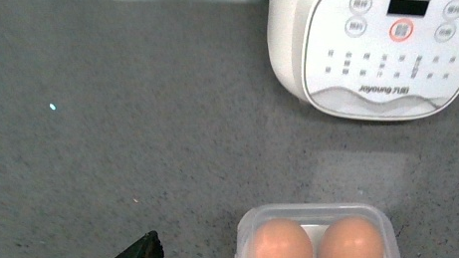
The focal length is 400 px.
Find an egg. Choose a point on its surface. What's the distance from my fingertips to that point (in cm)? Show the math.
Where the fingertips would meet: pixel (323, 247), depth: about 10.2 cm
Egg: pixel (351, 246), depth: about 23.9 cm
Ahead = object depth - fingertip depth = 23.9 - 10.2 = 13.7 cm
Right of the fingertips: about 2.9 cm
Down from the fingertips: about 2.9 cm
Total distance = sqrt(ahead^2 + right^2 + down^2) = sqrt(13.7^2 + 2.9^2 + 2.9^2) = 14.3 cm
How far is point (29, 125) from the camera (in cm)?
37.3
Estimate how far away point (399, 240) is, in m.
0.32
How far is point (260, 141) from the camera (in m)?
0.38
